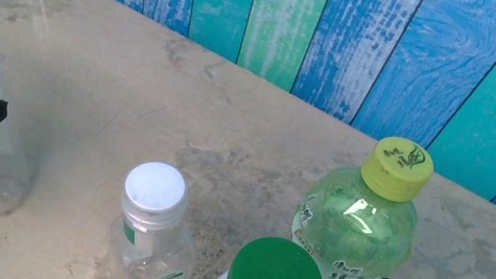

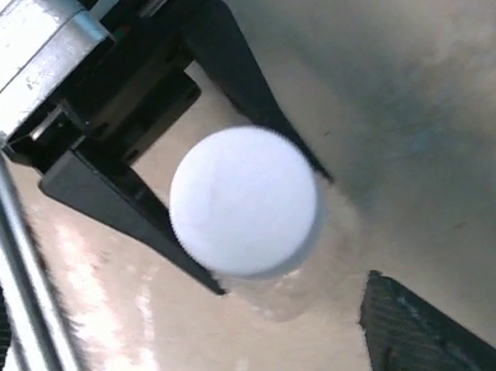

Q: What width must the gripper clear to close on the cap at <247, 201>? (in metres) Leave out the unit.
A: 0.038
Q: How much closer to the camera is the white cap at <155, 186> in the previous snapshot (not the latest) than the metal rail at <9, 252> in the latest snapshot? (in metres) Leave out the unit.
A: 0.125
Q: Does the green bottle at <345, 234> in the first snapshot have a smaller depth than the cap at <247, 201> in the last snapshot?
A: No
